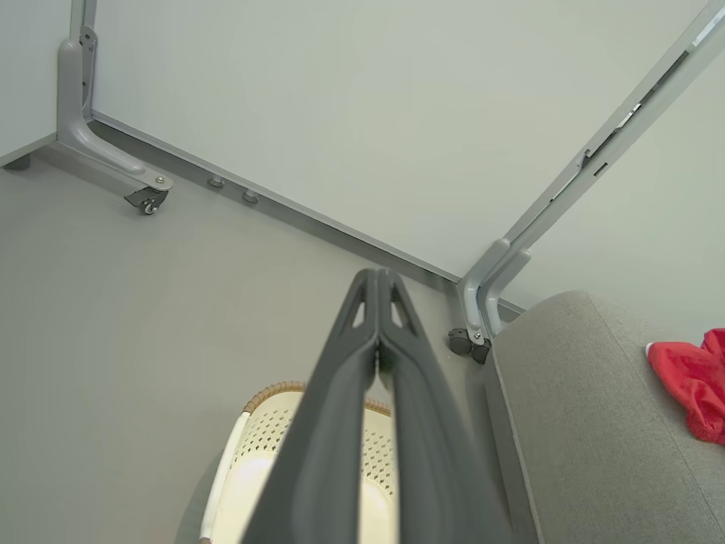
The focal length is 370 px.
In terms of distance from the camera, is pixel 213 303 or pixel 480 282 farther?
pixel 480 282

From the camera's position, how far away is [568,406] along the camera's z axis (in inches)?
21.65

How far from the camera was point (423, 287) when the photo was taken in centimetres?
100.4

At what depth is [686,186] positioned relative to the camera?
0.786m

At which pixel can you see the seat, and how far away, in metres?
(592, 422), 0.507 metres

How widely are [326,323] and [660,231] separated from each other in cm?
82.1

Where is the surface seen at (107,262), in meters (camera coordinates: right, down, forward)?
(-0.431, -0.016, 0.619)

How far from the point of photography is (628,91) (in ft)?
2.223

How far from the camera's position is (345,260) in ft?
3.031

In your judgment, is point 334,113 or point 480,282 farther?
point 480,282

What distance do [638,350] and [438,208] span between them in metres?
0.471

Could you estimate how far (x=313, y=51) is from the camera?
0.658 meters

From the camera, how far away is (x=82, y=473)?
0.425 metres

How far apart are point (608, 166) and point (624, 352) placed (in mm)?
434

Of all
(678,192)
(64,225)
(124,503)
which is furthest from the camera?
(678,192)

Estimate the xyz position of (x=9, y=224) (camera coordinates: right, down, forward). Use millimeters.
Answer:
(-574, -78, 579)

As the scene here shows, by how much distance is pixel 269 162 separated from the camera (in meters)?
0.800

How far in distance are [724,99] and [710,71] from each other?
2.87 inches
